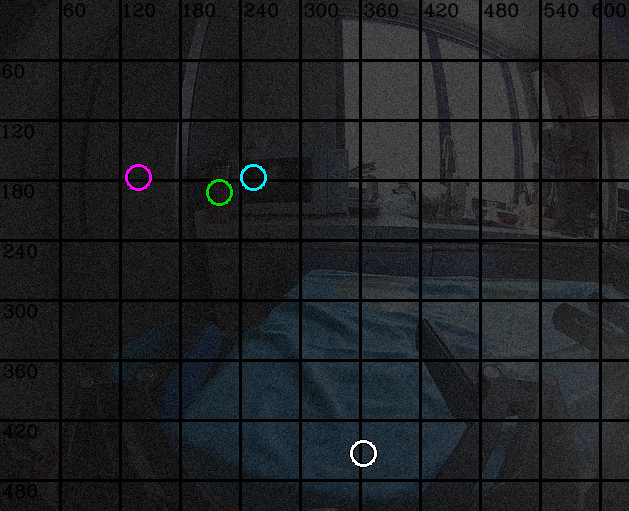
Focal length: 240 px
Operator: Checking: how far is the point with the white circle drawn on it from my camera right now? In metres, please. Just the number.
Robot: 0.133
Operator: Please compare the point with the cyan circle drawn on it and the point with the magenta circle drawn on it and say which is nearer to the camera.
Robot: point with the magenta circle drawn on it
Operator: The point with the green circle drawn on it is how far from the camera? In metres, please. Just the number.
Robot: 0.706
